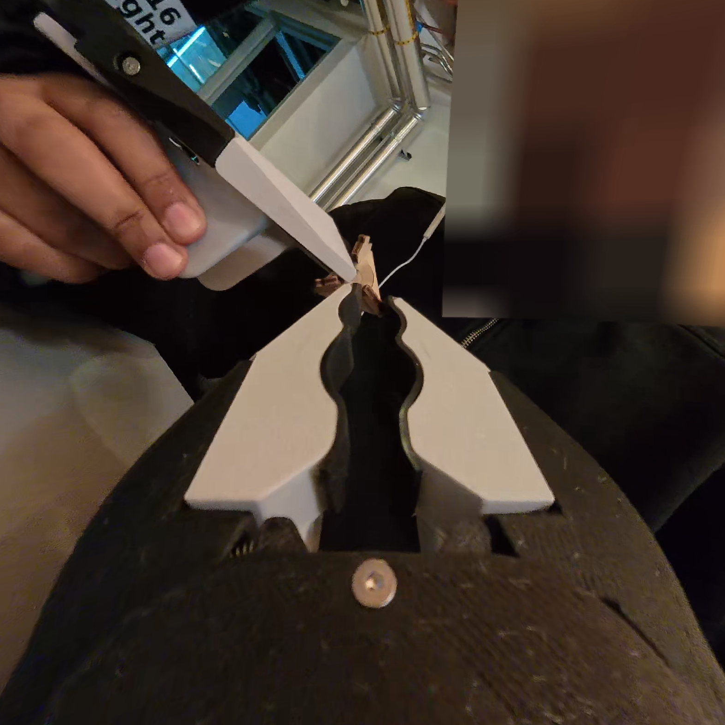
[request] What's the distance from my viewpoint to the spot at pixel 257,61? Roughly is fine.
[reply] approx. 371cm
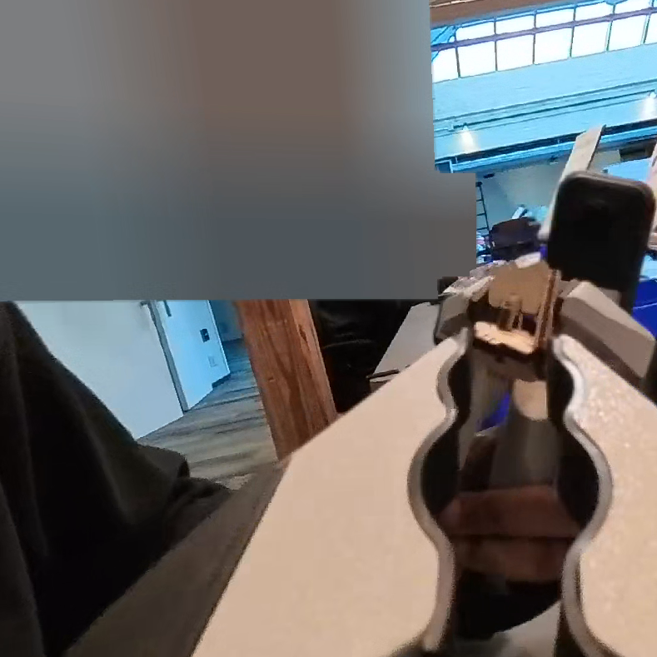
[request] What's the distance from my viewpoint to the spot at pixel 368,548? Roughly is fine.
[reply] approx. 8cm
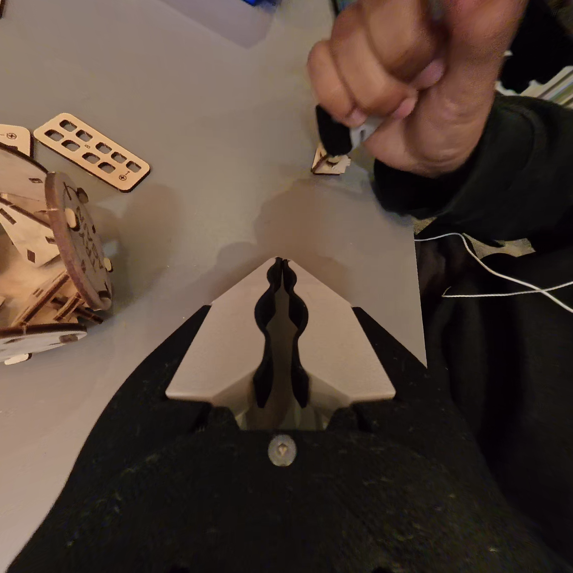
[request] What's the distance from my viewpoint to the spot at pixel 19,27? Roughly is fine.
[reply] approx. 15cm
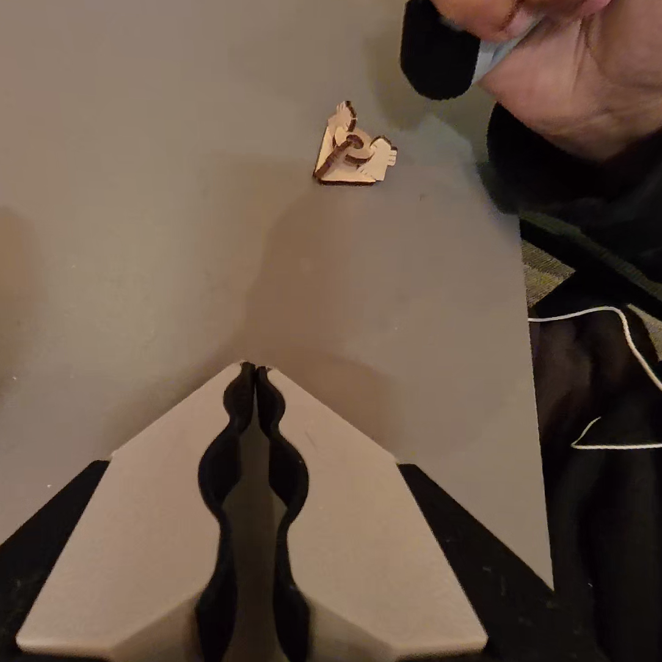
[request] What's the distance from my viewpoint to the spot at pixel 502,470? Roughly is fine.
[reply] approx. 20cm
